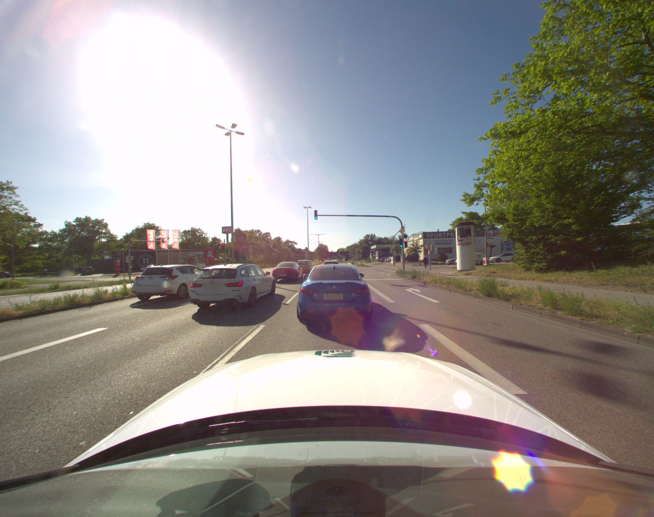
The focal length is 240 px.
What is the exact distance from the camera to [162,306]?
854 centimetres

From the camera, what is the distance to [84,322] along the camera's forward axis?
6.46 metres

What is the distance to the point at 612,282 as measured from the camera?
8839 mm

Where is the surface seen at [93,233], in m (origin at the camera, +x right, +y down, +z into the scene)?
(-70.76, -6.90, 72.85)

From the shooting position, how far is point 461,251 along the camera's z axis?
2010 centimetres

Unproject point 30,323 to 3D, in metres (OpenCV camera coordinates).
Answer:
(-8.02, 1.74, 6.52)

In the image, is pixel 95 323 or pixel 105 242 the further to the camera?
pixel 105 242

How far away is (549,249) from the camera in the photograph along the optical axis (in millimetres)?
12174

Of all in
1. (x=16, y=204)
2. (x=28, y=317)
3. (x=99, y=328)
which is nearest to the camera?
(x=99, y=328)

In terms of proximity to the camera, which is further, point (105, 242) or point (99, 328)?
point (105, 242)

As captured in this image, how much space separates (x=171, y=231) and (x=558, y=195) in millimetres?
59580

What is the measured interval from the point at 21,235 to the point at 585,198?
38851mm

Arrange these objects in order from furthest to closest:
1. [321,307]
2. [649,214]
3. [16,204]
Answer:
[16,204]
[649,214]
[321,307]

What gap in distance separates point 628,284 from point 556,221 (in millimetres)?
4759

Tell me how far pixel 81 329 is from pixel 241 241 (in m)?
65.9

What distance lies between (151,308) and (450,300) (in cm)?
1046

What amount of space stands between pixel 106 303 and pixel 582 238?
66.1 ft

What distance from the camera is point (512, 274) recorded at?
13777 millimetres

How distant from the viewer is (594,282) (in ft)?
30.7

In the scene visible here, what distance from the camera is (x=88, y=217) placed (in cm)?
7652

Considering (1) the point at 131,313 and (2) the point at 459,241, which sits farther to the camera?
(2) the point at 459,241

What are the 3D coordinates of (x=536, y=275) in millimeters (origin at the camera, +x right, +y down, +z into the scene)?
(10219, 909, 12202)

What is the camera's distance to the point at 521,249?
13846mm
